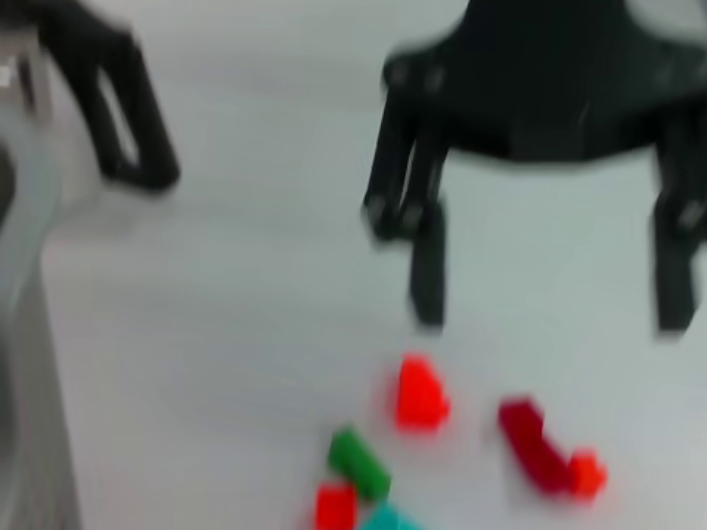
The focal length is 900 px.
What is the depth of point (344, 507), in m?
0.359
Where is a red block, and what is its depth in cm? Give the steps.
Location: (334, 517)
Edge pixels: (316, 512), (356, 512)
Apparent size = 356 - 316 = 40 px
True size ≈ 1.6 cm
Depth = focal length · true size / apparent size = 900 · 1.6 / 40 = 36.0 cm
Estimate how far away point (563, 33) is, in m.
0.245
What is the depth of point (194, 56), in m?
0.602
